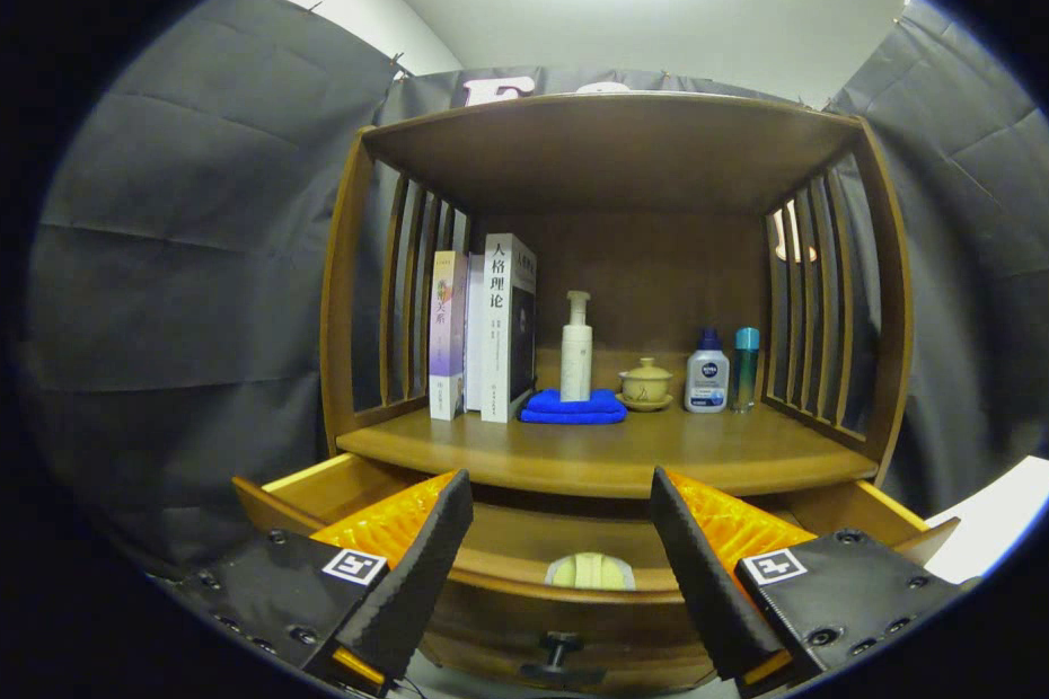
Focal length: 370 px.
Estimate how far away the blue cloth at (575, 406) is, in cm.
46.4
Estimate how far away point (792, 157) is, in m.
0.334
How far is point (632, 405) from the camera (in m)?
0.509
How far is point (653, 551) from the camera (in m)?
0.273
